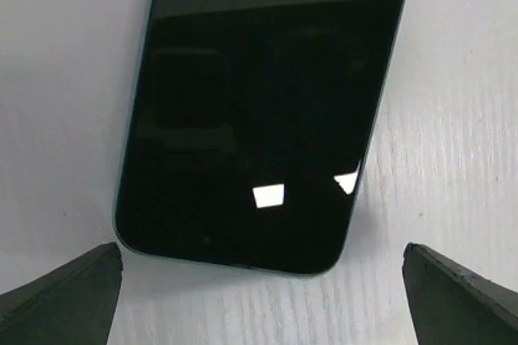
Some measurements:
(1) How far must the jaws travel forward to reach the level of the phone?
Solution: 0.032 m.
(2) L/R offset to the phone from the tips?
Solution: Right 0.001 m.
